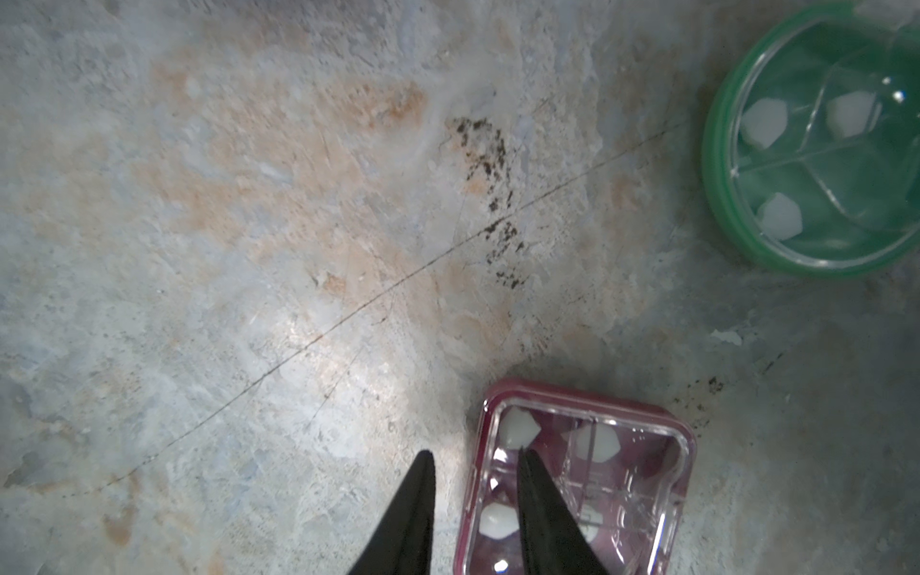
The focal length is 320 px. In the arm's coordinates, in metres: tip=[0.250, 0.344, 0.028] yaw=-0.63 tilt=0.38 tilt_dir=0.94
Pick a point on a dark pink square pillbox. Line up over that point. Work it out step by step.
Dark pink square pillbox: pixel (578, 477)
Where the gripper would land: (467, 427)
Offset right in the image ≈ 0.038 m
Offset up in the image ≈ -0.011 m
Image right, in the arm's axes = (cos(yaw), sin(yaw)) = (cos(-0.63), sin(-0.63)) = (0.808, -0.589)
Image up, in the arm's axes = (-sin(yaw), cos(yaw)) = (0.589, 0.808)
Move = offset right · image right + offset up · image up = 0.038 · (0.808, -0.589) + (-0.011) · (0.589, 0.808) = (0.024, -0.031) m
Target = tip + move = (0.250, 0.344) + (0.024, -0.031) = (0.274, 0.313) m
Length of the move = √(0.024² + (-0.031)²) = 0.039 m
Lined up before moving (within 0.02 m)? 0.039 ≥ 0.02, so no
